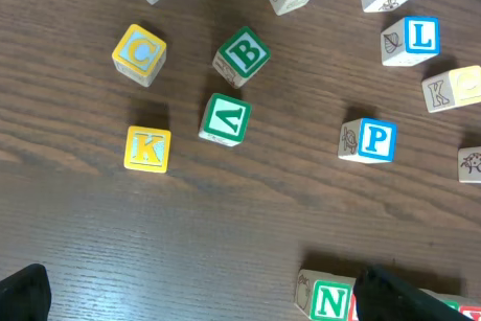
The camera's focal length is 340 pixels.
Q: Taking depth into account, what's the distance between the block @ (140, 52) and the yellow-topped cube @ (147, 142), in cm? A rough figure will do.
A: It comes to 6 cm.
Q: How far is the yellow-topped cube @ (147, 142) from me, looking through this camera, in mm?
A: The yellow-topped cube @ (147, 142) sits about 240 mm away.
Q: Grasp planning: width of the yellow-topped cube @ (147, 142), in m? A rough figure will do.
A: That'd be about 0.03 m.
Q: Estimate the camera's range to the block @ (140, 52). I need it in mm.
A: Roughly 243 mm from the viewpoint.
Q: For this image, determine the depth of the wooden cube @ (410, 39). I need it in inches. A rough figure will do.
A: 11 in or so.
